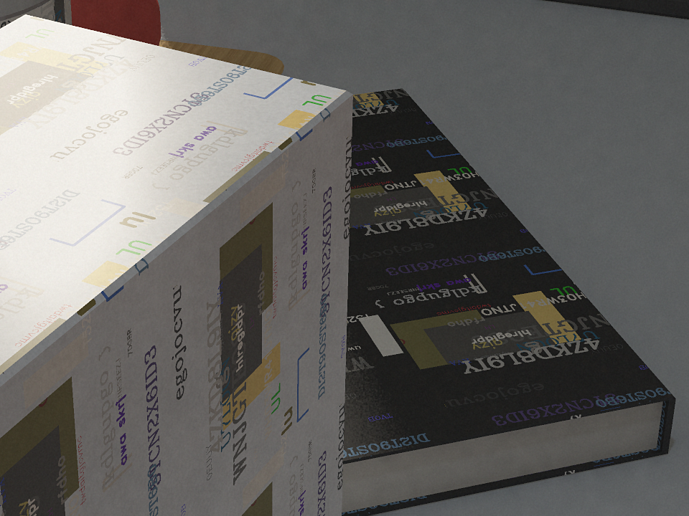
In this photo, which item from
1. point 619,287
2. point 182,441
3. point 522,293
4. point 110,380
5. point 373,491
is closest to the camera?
point 110,380

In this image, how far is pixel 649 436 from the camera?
467 mm

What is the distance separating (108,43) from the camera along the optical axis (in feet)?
0.975

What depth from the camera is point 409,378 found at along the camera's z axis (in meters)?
0.464

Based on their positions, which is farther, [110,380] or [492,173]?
[492,173]

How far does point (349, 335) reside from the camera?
48.1 centimetres

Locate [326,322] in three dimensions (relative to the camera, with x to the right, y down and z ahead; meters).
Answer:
(-0.003, 0.011, 0.298)

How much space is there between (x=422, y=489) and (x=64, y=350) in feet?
0.779

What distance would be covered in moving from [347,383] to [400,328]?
31mm

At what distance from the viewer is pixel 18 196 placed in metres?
0.251

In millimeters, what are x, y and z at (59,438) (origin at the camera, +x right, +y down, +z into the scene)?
(-37, 23, 227)

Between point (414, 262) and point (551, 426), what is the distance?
0.269 feet

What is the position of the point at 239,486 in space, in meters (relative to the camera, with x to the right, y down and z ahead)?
(-0.017, 0.037, 0.282)

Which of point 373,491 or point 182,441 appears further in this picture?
point 373,491

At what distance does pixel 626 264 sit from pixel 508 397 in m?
0.113

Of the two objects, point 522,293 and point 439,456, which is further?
point 522,293

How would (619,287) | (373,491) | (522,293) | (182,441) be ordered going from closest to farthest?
1. (182,441)
2. (373,491)
3. (522,293)
4. (619,287)

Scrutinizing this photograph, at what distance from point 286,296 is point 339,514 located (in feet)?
0.206

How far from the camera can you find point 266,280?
0.892ft

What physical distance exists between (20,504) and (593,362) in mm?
272

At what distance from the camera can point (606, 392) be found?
46.0cm

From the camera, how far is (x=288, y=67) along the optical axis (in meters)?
0.678

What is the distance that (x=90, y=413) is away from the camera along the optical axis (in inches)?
9.16
